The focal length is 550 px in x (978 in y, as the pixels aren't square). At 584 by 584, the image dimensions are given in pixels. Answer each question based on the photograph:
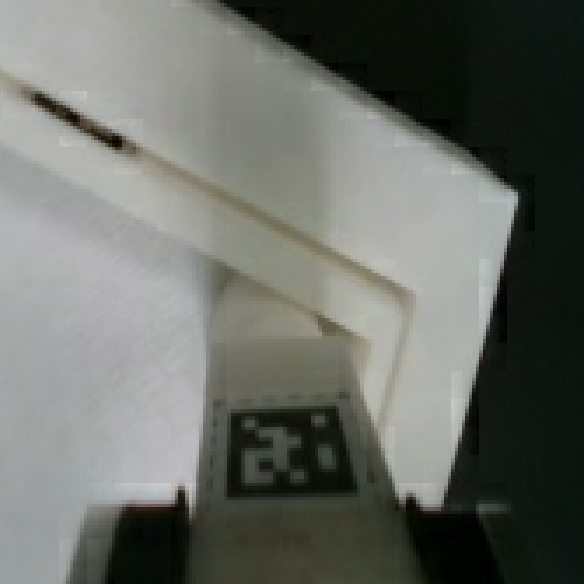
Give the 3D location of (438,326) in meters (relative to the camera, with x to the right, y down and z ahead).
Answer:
(0.037, 0.005, 0.141)

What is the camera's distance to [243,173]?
125 mm

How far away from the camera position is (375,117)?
128 millimetres

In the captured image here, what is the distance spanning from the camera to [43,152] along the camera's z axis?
0.379 ft

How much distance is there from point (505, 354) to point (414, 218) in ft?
0.198

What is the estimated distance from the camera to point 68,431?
15.6cm

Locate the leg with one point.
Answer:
(295, 438)

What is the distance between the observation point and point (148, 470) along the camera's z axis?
162 millimetres

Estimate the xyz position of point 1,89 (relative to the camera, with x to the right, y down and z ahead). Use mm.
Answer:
(-61, -24, 113)

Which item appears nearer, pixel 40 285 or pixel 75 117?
pixel 75 117

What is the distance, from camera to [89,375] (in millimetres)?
154

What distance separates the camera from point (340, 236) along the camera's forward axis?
132mm

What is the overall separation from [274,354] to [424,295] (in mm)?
46

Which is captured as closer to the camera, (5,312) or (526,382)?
(5,312)

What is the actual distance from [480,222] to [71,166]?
0.316 feet

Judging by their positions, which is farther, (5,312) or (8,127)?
(5,312)

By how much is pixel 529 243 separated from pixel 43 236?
0.459 ft

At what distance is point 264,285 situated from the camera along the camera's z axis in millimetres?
131
